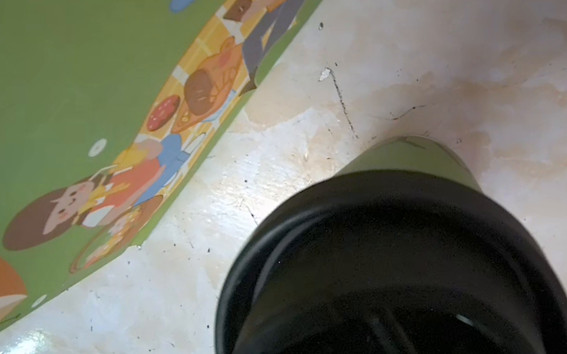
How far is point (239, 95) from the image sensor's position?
20.4cm

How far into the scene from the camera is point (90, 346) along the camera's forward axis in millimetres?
303

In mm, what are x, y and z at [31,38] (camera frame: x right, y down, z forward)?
(-47, -26, 94)

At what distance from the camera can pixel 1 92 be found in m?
0.10

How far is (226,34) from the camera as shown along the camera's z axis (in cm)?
15.2

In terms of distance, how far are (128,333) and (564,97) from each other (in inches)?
10.97

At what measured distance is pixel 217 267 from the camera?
25.4cm

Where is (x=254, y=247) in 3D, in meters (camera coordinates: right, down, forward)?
(-0.005, 0.015, 0.098)

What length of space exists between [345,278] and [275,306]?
0.01m

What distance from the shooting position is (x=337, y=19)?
0.634 feet

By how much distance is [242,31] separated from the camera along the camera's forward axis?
15.8 centimetres

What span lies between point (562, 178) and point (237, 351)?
16.9 cm

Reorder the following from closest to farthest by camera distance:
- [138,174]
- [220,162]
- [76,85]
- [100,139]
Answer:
[76,85]
[100,139]
[138,174]
[220,162]

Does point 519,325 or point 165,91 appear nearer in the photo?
point 519,325

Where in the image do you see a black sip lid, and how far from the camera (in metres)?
(387, 296), 0.072 metres

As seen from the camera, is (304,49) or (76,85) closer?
(76,85)

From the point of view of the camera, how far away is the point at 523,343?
68mm
